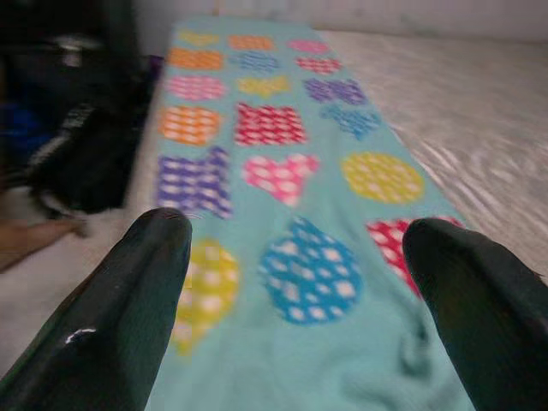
Question: What distance is there between the spot at pixel [531, 233] and the blanket @ [282, 170]?
A: 26.5 cm B: 37.5 cm C: 53.1 cm D: 75.3 cm
Answer: B

Question: What distance is there between the spot at pixel [429, 289] and the spot at pixel [405, 253]?
Answer: 1.6 cm.

Question: What distance is there between the spot at pixel [31, 52] and the spot at pixel [359, 209]?
A: 93.5 cm B: 32.5 cm C: 55.1 cm
Answer: A

Question: What distance is there between the spot at pixel [467, 102] and the spot at pixel [64, 180]?
A: 17.0 cm B: 58.9 cm C: 109.9 cm D: 31.6 cm
Answer: C

